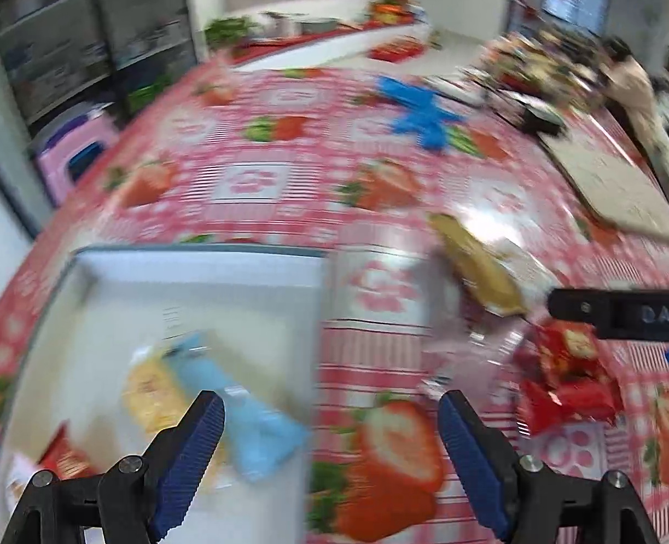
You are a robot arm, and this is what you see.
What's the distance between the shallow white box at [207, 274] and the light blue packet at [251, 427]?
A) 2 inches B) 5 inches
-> B)
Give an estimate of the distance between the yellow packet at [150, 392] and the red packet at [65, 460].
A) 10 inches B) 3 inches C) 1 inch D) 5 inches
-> B)
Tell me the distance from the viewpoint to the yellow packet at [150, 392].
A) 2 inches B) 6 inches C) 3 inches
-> B)
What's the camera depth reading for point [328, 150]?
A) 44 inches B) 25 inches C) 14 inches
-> C)
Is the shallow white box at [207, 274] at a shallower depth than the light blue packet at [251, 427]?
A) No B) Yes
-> A)
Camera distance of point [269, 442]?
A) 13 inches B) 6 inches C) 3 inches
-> B)
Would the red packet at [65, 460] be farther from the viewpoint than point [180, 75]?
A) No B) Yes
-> A)
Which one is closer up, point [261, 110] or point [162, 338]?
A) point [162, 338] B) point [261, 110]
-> A)
